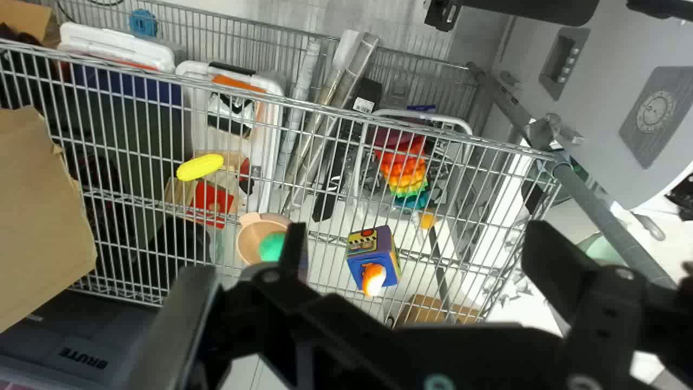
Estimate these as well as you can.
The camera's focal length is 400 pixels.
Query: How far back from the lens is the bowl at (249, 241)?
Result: Maybe 29.3 in.
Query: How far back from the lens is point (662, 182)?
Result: Maybe 20.8 in.
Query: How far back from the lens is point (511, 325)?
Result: Maybe 3.8 in.
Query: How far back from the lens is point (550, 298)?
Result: Maybe 5.5 in.
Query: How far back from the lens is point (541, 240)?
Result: Maybe 5.8 in.
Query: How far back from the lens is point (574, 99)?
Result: Maybe 30.1 in.
